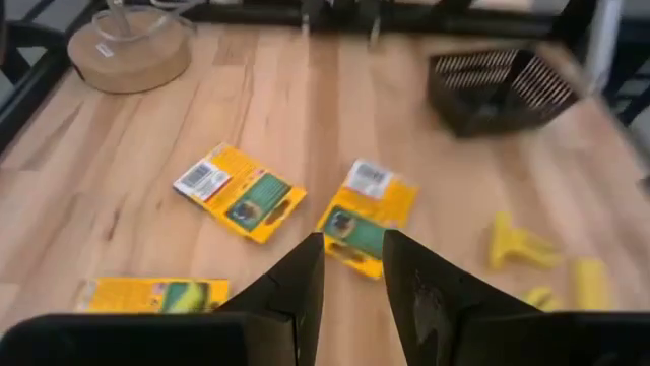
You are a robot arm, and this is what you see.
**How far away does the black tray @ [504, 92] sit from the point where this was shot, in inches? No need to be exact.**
It's about 18 inches away.

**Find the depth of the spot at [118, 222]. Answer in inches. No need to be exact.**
Roughly 12 inches from the viewpoint.

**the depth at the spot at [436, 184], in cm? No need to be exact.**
The spot at [436, 184] sits about 36 centimetres away.

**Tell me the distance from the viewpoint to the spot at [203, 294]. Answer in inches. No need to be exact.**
The spot at [203, 294] sits about 10 inches away.

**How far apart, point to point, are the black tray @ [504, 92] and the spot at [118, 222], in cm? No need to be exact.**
Estimated: 49 centimetres.

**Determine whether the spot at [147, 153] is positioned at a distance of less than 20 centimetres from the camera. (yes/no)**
No

